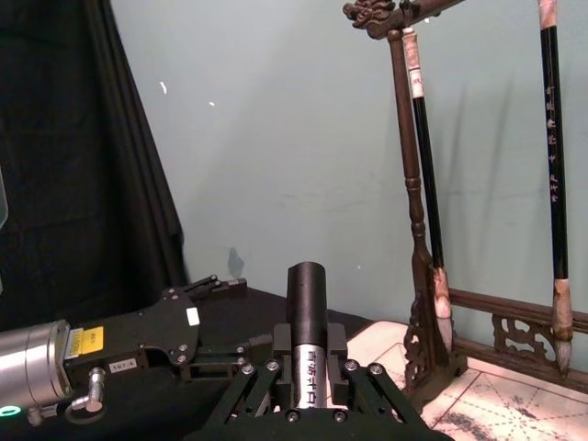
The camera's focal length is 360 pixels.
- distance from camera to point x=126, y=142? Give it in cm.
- 81.9 cm
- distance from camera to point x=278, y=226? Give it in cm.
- 61.7 cm
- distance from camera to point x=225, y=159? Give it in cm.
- 68.0 cm
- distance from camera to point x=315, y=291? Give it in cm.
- 17.0 cm
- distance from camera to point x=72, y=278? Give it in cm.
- 76.2 cm
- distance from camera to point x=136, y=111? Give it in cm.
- 84.6 cm
